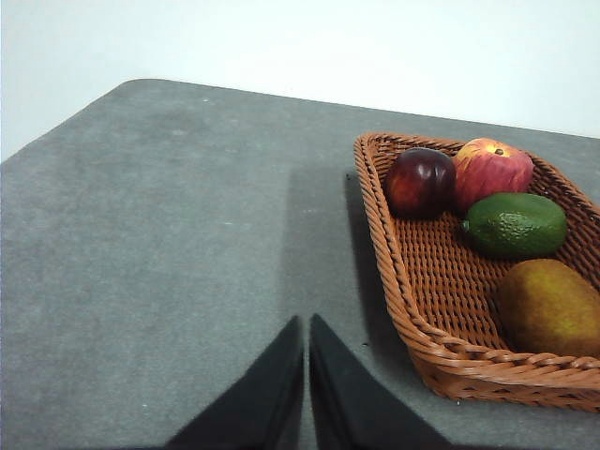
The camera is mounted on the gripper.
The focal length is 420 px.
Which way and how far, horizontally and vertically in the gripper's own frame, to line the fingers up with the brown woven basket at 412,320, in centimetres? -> right by 5.1, down by 4.6
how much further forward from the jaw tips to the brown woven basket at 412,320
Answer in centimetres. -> 7.6
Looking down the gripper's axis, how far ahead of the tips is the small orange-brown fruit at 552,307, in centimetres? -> 11.1
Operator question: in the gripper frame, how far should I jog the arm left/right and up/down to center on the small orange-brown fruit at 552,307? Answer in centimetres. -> right by 14.1, down by 6.1
